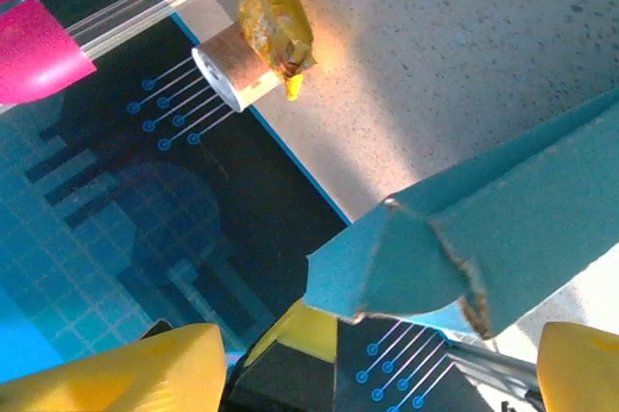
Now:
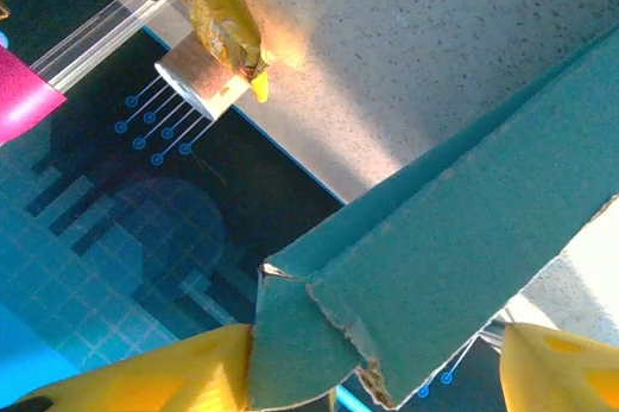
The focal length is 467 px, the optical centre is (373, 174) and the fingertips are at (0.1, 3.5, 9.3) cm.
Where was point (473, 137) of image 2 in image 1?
[567, 125]
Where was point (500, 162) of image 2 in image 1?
[596, 150]
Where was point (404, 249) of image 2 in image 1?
[513, 206]
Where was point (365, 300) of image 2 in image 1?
[479, 242]
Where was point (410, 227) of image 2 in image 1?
[519, 187]
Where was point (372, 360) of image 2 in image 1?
[481, 292]
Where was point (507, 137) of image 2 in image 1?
[603, 130]
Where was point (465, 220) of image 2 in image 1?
[562, 190]
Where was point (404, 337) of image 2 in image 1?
[508, 280]
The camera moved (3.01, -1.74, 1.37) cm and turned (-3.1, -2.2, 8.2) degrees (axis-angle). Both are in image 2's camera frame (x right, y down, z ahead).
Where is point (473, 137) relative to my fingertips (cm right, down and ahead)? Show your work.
In image 1: (567, 125)
Lens distortion: small
Corrected for the turn = (567, 125) rotated by (3.1, 2.2, -8.2) degrees = (579, 69)
Parallax in x = 579 - 473 = 106 px
Pixels from centre = 579 - 373 = 206 px
Depth = (focal length · move right - pixels from centre · move ahead) / parallax = (467 · 3.01 - 206 · 1.37) / 106 = (1405.67 - 282.22) / 106 = 1123.45 / 106 = 10.6 cm
Right of the camera = (x - centre x) · depth / focal length = (473 - 373) · 10.6 / 467 = 2.3 cm
Down from the camera = (y - centre y) · depth / focal length = (137 - 174) · 10.6 / 467 = -0.8 cm
From the fingertips = (right, down, depth) - fingertips = (2.3, -0.8, 10.6) - (0.1, 3.5, 9.3) = (2.2, -4.3, 1.3) cm
Would the fingertips close on that exact spot? no
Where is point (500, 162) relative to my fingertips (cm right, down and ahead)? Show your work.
In image 1: (596, 150)
Lens distortion: small
Corrected for the turn = (596, 150) rotated by (3.1, 2.2, -8.2) degrees = (612, 90)
Parallax in x = 612 - 500 = 112 px
Pixels from centre = 612 - 373 = 239 px
Depth = (focal length · move right - pixels from centre · move ahead) / parallax = (467 · 3.01 - 239 · 1.37) / 112 = (1405.67 - 327.43) / 112 = 1078.24 / 112 = 9.6 cm
Right of the camera = (x - centre x) · depth / focal length = (500 - 373) · 9.6 / 467 = 2.6 cm
Down from the camera = (y - centre y) · depth / focal length = (162 - 174) · 9.6 / 467 = -0.2 cm
From the fingertips = (right, down, depth) - fingertips = (2.6, -0.2, 9.6) - (0.1, 3.5, 9.3) = (2.5, -3.7, 0.3) cm
Would the fingertips close on that exact spot? no
